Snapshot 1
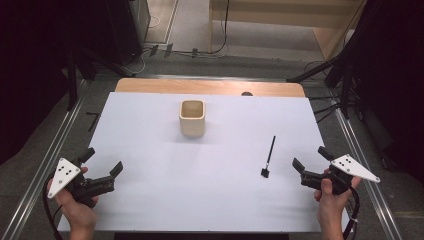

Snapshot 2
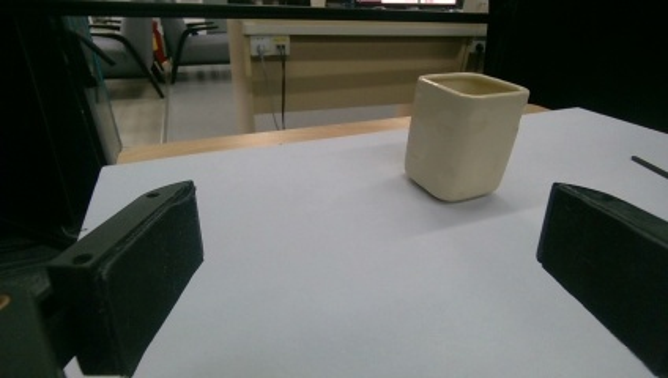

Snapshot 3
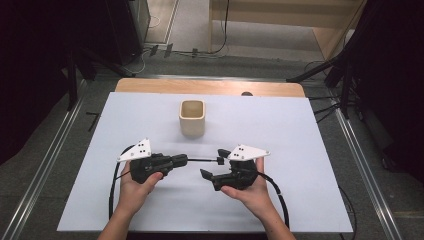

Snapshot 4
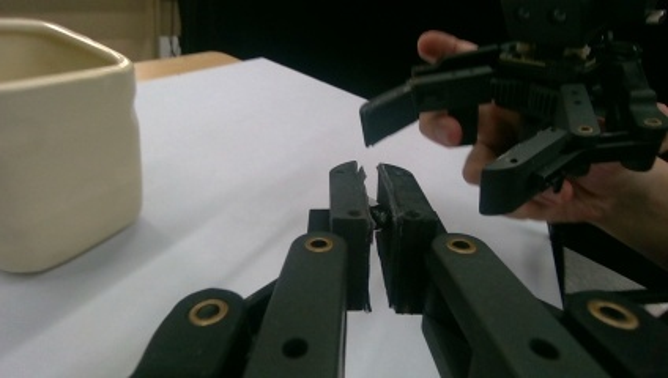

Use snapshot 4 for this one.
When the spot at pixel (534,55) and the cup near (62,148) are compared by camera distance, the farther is the spot at pixel (534,55).
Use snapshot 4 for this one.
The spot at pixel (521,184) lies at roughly 13.5 cm from the camera.
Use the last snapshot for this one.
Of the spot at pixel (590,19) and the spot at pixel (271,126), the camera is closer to the spot at pixel (590,19).
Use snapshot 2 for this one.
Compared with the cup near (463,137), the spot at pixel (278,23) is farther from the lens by 120.1 cm.
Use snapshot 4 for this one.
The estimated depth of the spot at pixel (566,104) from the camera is 15.4 cm.
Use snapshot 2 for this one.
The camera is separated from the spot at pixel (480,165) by 31.8 cm.
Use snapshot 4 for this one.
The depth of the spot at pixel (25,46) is 19.2 cm.
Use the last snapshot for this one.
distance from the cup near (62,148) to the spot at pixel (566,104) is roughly 23.4 cm
